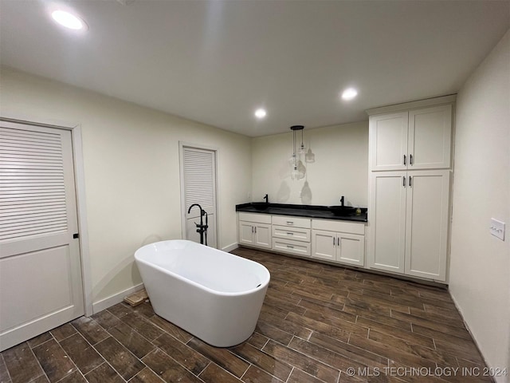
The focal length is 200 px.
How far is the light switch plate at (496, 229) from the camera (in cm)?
144.3
